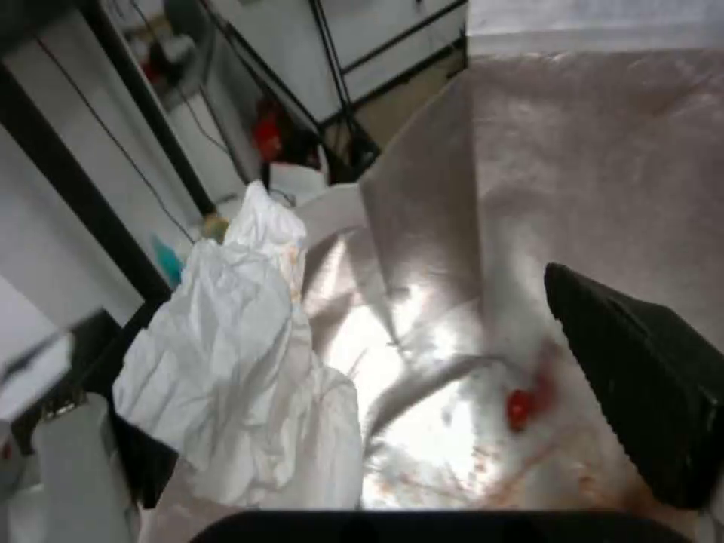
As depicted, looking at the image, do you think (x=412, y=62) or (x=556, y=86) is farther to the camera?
(x=412, y=62)

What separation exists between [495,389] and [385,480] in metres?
0.148

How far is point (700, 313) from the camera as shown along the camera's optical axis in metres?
0.218

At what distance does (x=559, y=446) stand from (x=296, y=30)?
2.715m

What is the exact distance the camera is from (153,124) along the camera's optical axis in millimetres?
1190

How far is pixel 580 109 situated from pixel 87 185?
82.1 centimetres

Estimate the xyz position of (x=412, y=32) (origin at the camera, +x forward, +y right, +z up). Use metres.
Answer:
(2.740, 0.382, 1.335)

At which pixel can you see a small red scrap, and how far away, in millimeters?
(521, 408), 403 millimeters

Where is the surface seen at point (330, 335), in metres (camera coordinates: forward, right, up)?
(0.340, -0.028, -0.045)

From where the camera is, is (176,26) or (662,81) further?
(176,26)

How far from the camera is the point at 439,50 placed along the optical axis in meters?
2.850

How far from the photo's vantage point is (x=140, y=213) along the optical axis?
1.040 meters

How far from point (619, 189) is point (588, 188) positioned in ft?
0.067

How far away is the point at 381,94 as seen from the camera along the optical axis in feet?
9.614

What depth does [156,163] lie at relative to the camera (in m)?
1.241

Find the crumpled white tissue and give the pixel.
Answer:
(241,363)

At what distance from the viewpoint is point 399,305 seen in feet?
1.200

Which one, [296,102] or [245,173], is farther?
[296,102]

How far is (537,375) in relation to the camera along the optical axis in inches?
15.62
